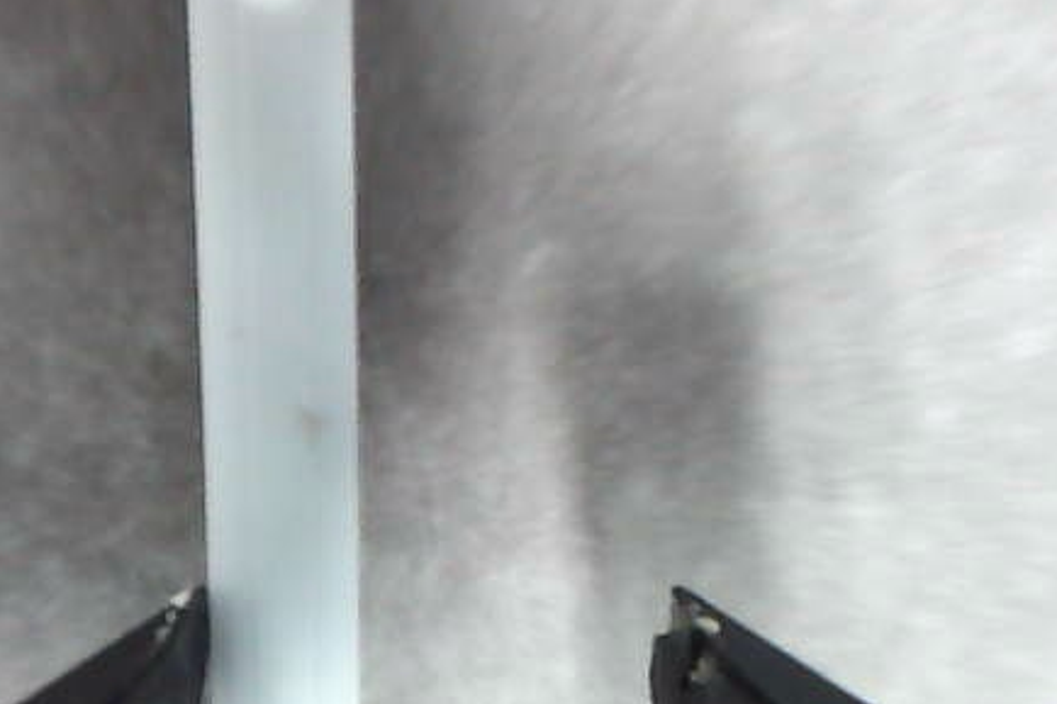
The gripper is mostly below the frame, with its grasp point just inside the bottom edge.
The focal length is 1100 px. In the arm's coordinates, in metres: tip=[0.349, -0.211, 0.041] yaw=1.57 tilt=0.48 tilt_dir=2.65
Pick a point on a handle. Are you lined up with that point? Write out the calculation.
Handle: at (276, 381)
Going straight down, the gripper lands at: (394, 635)
Offset right in the picture ~ -0.018 m
Offset up in the picture ~ 0.033 m
Picture right, in the arm's axes = (cos(yaw), sin(yaw)) = (cos(1.57), sin(1.57)) = (0.001, 1.000)
Picture up, in the arm's axes = (-sin(yaw), cos(yaw)) = (-1.000, 0.001)
Move = offset right * picture right + offset up * picture up = -0.018 * (0.001, 1.000) + 0.033 * (-1.000, 0.001) = (-0.033, -0.018) m
Goal = tip + move = (0.349, -0.211) + (-0.033, -0.018) = (0.316, -0.229) m
Length of the move = sqrt((-0.033)**2 + (-0.018)**2) = 0.038 m
Lined up (within 0.02 m)? 0.038 >= 0.02, so no
